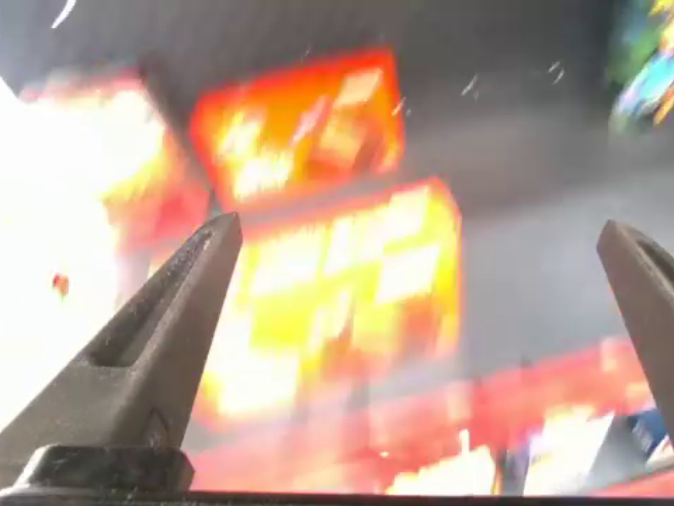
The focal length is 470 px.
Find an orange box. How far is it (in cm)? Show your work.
Location: (296, 131)
Opposite edges: (201, 154), (399, 106)
Apparent size = sqrt((399 - 201)**2 + (154 - 106)**2) = 204 px
True size ~ 18.1 cm
Depth = focal length * true size / apparent size = 470 * 18.1 / 204 = 41.7 cm
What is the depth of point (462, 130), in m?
0.466
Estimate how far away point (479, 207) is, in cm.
38.5
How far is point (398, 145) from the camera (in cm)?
45.0
